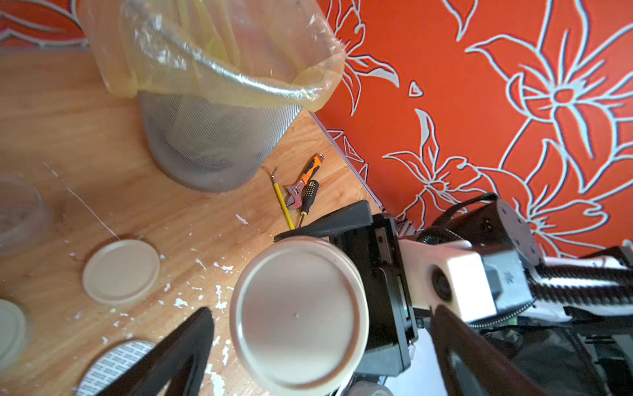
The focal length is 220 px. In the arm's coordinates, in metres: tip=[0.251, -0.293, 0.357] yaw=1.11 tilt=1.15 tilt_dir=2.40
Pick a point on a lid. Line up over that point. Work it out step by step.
Lid: at (300, 316)
Spot straight below the gripper: (293, 323)
Error right in the image ≈ 0.003 m
Error up in the image ≈ 0.003 m
Image right, in the arm's axes = (cos(yaw), sin(yaw)) = (cos(1.11), sin(1.11)) = (0.445, 0.896)
Image up, in the arm's axes = (-sin(yaw), cos(yaw)) = (-0.896, 0.445)
Move = error right × image right + error up × image up = 0.003 × (0.445, 0.896) + 0.003 × (-0.896, 0.445) = (-0.001, 0.004) m
New position = tip + move = (0.251, -0.293) + (-0.001, 0.004) = (0.250, -0.289) m
Distance to move = √((-0.001)² + 0.004²) = 0.004 m
Lined up already (within 0.02 m)? 0.004 < 0.02, so yes
